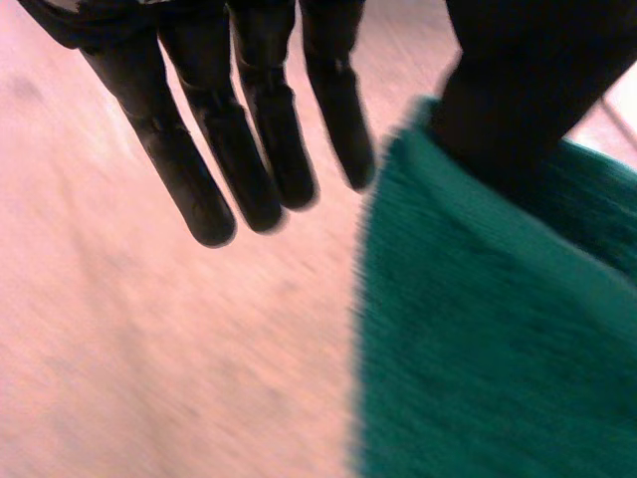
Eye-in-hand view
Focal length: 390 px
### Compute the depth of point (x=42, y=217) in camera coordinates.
Approximately 606 mm.

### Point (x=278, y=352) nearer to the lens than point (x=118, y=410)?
No.

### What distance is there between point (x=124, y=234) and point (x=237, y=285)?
Estimated: 205 mm.

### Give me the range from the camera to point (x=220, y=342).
It's 631 mm away.

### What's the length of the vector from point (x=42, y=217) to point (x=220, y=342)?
Roughly 340 mm.

